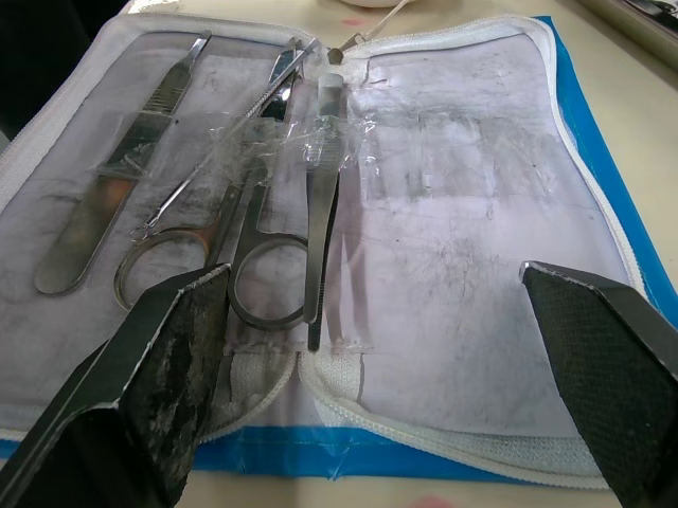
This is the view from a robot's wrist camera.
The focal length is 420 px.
The depth of pixel [193, 473] is 0.080m.
Between pixel [231, 489] and pixel [352, 66], the more distant from the lens is pixel [352, 66].
The extra depth of pixel [46, 108] over pixel [161, 369] is 0.077m.
From the lens, pixel [513, 170] is about 0.123m away.
Pixel [241, 146] is at a depth of 0.128m.
